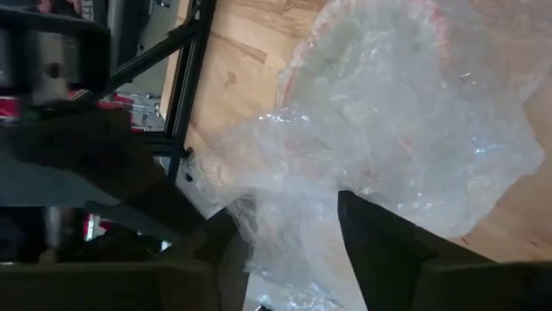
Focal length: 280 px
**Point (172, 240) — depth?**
Somewhere near 11.2 centimeters.

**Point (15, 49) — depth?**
Somewhere near 10.7 centimeters.

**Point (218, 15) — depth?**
Somewhere near 46.3 centimeters.

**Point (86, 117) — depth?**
Somewhere near 11.9 centimeters.

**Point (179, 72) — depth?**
Somewhere near 54.0 centimeters.

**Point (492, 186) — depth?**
Somewhere near 16.1 centimeters.

